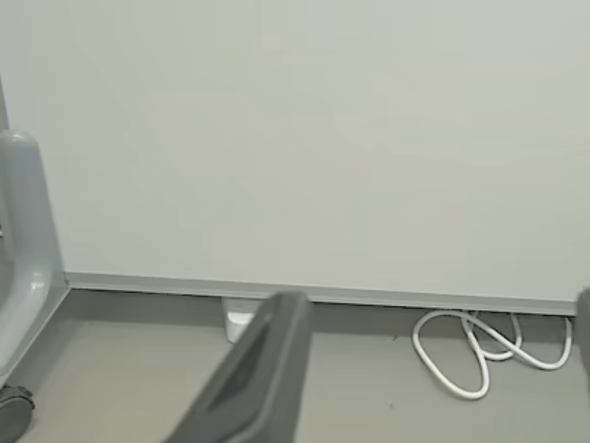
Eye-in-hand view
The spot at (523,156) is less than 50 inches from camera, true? yes
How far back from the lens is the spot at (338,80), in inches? 27.2 inches
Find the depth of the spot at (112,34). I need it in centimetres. 70.2 centimetres
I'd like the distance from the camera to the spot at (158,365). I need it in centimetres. 82.3 centimetres
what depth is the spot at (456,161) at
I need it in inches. 28.1 inches
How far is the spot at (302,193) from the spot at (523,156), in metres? 0.232 metres
